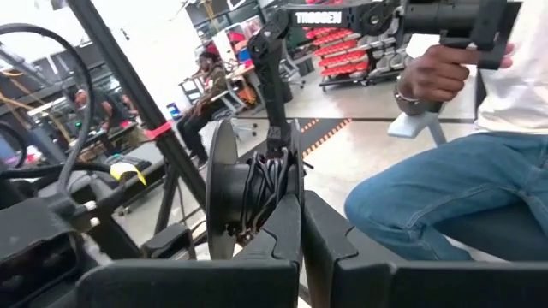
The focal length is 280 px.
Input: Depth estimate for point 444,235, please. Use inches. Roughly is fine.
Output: 29 in.
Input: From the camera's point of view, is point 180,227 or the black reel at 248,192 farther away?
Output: Point 180,227.
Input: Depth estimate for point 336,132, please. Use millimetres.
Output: 2807 mm.
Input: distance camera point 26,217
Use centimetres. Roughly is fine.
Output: 15 cm.
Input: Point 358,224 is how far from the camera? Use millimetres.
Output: 705 mm.
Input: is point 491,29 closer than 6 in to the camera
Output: No.
